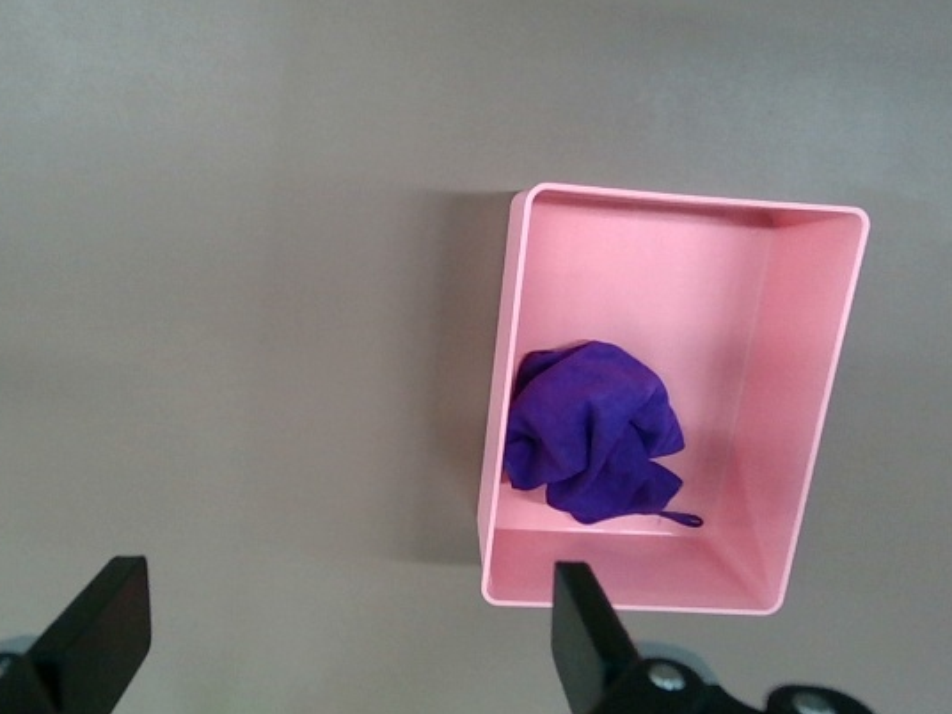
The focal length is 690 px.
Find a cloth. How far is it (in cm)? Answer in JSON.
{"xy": [590, 420], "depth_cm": 53.4}
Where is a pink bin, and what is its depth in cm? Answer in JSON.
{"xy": [725, 292], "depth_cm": 58.0}
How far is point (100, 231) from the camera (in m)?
0.55
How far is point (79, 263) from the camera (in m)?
0.56
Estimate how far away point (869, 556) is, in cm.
64.3
